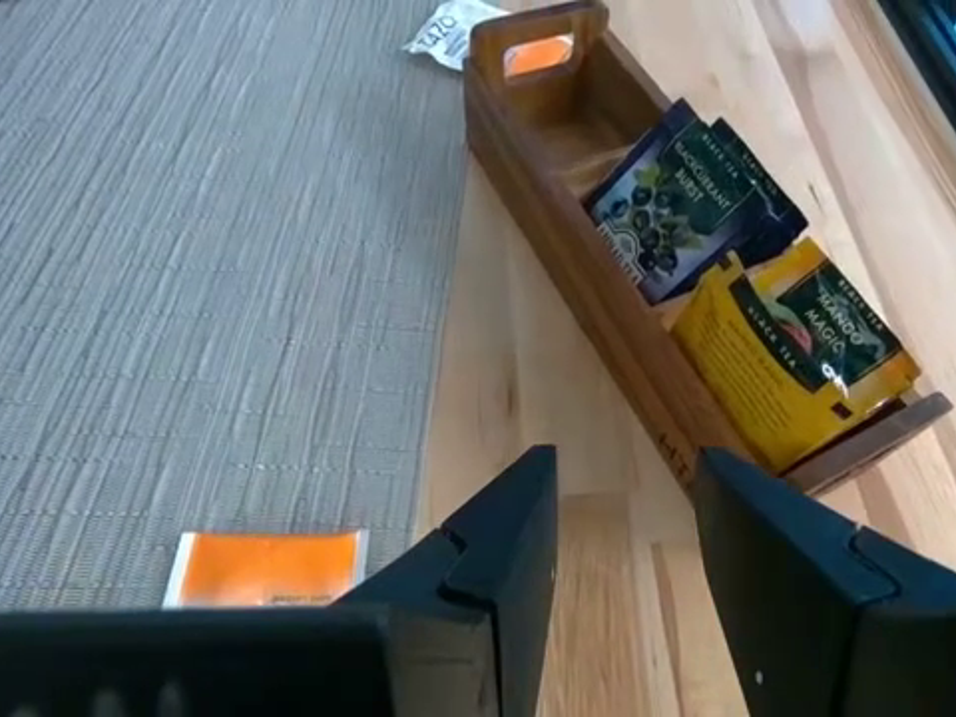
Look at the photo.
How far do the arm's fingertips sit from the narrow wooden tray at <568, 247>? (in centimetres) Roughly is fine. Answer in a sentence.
Distance from the claw tips to the narrow wooden tray at <568, 247> is estimated at 17 centimetres.

